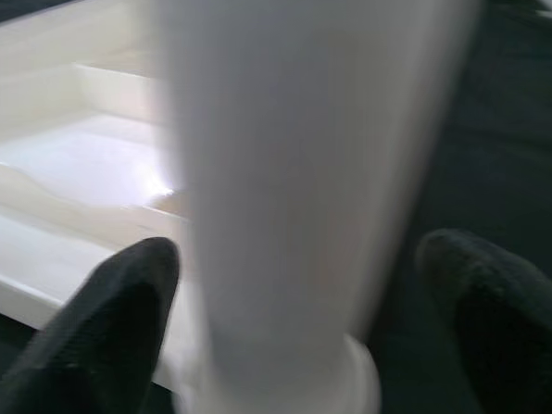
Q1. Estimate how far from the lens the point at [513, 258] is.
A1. 3.1 in

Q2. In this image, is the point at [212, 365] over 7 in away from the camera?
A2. no

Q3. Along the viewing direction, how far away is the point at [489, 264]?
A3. 3.0 in

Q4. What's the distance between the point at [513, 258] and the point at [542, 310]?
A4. 0.7 in

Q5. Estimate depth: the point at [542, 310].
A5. 2.5 in

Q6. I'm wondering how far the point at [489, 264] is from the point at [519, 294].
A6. 0.4 in

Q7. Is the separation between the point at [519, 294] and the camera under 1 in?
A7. no

